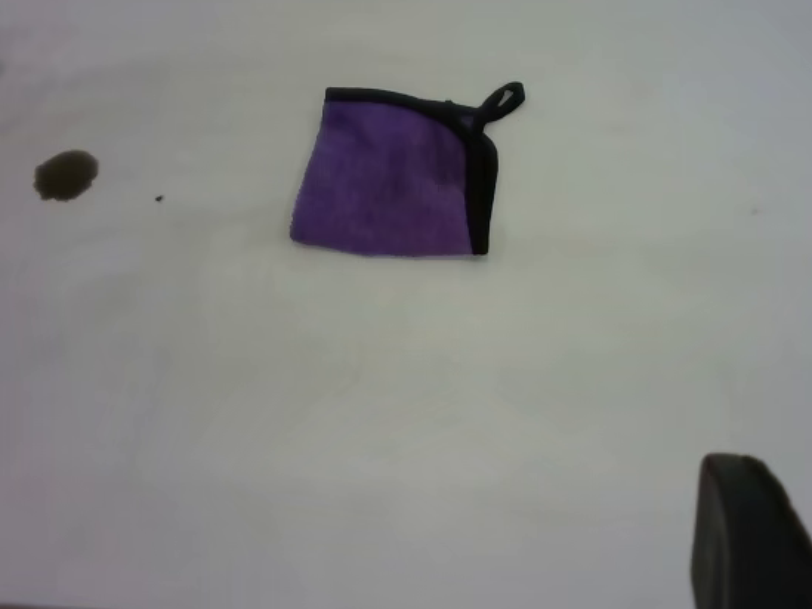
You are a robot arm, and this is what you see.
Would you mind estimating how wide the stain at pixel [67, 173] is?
0.041 meters.
